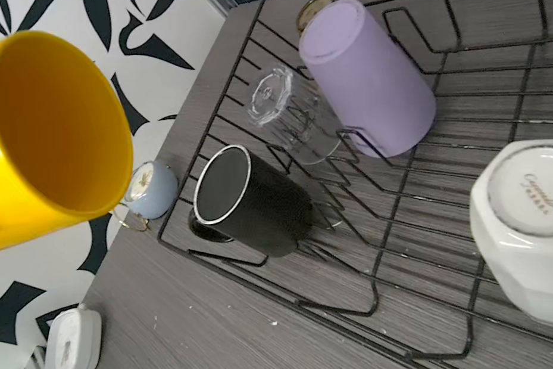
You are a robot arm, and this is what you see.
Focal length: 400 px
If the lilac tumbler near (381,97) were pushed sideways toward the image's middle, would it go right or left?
left
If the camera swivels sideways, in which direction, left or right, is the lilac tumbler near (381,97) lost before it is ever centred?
left
